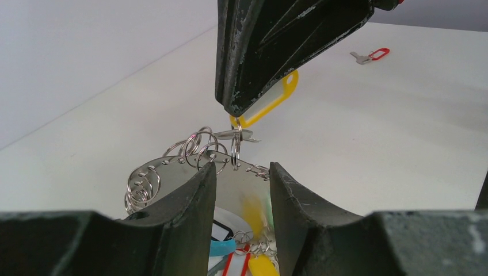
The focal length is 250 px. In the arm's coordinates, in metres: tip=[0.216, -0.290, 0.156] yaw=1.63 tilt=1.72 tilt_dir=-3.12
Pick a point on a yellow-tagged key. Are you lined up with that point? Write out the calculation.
Yellow-tagged key: at (259, 264)
Spot straight below the gripper: (242, 168)
Offset right in the picture ≈ -0.012 m, after correcting for the viewing angle (in raw pixels, the point is right of the landing spot)
Offset up in the picture ≈ 0.001 m
Picture right, in the arm's axes = (cos(yaw), sin(yaw)) = (cos(1.63), sin(1.63)) = (-0.059, 0.998)
Picture up, in the arm's axes = (-sin(yaw), cos(yaw)) = (-0.998, -0.059)
Move = offset right × picture right + offset up × picture up = -0.012 × (-0.059, 0.998) + 0.001 × (-0.998, -0.059) = (0.000, -0.012) m
New position = tip + move = (0.216, -0.290) + (0.000, -0.012) = (0.216, -0.302) m
Length of the move = √(0.000² + (-0.012)²) = 0.012 m
Lined up (within 0.02 m)? 0.012 < 0.02, so yes
